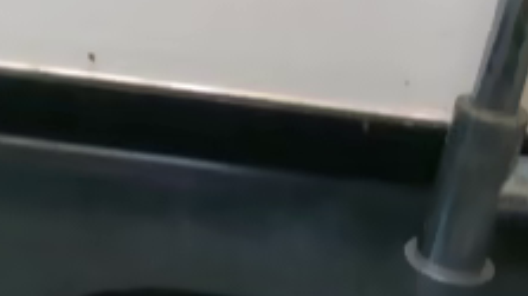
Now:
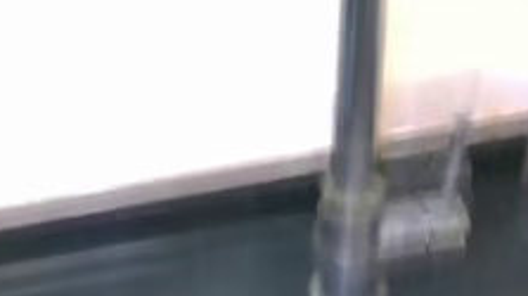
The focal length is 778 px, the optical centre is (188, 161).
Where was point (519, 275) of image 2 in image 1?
out of view
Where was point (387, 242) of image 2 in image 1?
[512, 195]
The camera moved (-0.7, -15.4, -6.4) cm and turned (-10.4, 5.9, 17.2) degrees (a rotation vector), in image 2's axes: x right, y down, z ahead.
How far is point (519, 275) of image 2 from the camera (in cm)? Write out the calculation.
Match in image 1: out of view, so can't triangulate
Depth by eye ≈ 52.7 cm
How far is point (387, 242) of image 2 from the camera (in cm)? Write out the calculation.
Match in image 1: (512, 195)
Lens distortion: small
Without the rotation = (512, 195) rotated by (10.4, -5.9, -17.2) degrees = (402, -28)
Disparity in y = -28 - 242 = -270 px
Pixels from centre = -28 - 161 = -189 px
Depth = (focal length · move down - pixels from centre · move ahead) / disparity = (778 · (-15.4) - (-189) · (-6.4)) / (-270) = (-11981.2 - 1209.6) / (-270) = -13190.8 / (-270) = 48.9 cm
